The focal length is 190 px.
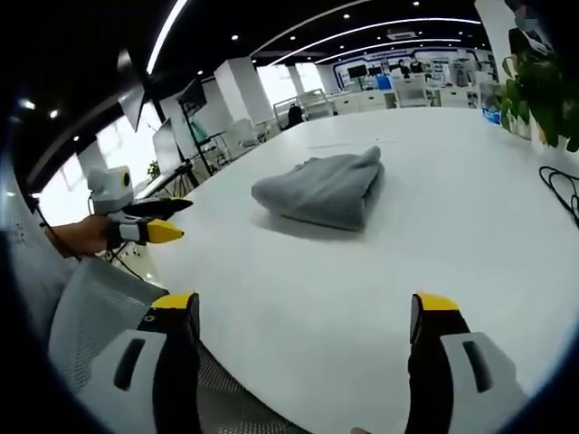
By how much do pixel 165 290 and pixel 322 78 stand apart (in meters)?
7.226

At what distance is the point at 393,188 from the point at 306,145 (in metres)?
0.460

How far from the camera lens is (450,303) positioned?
69 mm

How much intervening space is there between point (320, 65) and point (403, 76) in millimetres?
4501

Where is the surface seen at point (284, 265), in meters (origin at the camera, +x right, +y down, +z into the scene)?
(-0.019, 0.068, 0.235)

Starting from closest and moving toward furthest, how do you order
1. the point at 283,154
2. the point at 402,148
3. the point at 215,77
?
the point at 402,148 → the point at 283,154 → the point at 215,77

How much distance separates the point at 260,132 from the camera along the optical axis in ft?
11.998

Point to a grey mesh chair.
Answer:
(99,307)

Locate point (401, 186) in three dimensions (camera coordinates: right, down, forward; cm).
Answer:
(16.6, -4.1, 28.1)

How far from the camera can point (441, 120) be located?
0.504 metres

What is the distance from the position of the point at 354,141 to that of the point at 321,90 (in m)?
2.653

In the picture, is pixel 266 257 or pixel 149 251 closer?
pixel 266 257

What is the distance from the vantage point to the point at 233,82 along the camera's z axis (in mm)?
3602

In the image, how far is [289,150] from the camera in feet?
2.277

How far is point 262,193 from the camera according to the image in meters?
0.306

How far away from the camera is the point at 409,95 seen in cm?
191.9

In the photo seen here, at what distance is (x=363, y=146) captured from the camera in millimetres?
479

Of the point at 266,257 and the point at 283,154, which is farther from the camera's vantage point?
the point at 283,154
